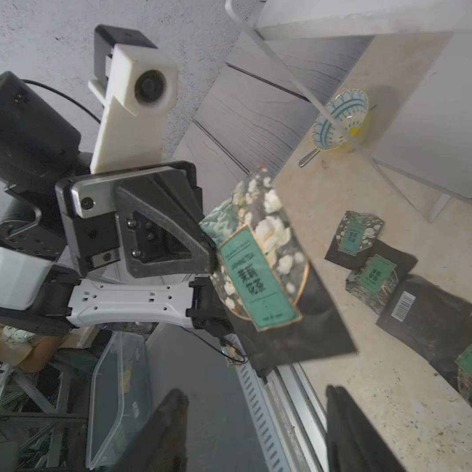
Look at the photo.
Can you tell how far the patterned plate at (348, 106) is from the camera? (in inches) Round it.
22in
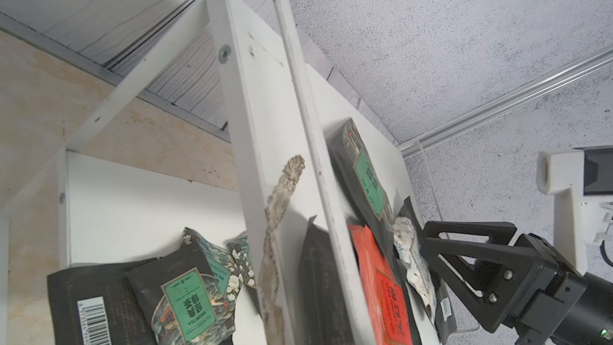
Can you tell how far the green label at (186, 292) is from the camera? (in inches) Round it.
10in
